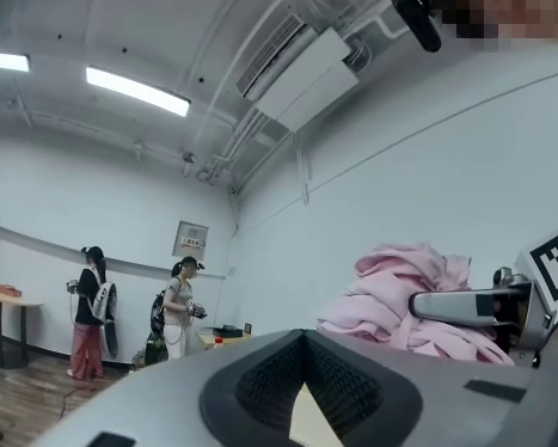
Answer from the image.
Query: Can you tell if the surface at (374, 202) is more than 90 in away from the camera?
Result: No
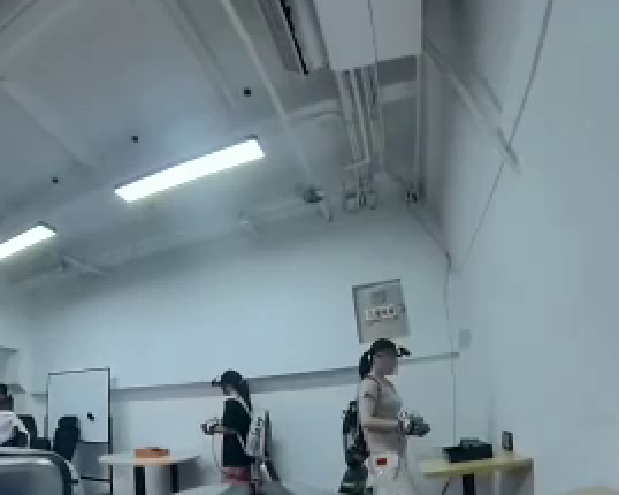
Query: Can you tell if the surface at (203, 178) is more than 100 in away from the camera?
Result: Yes
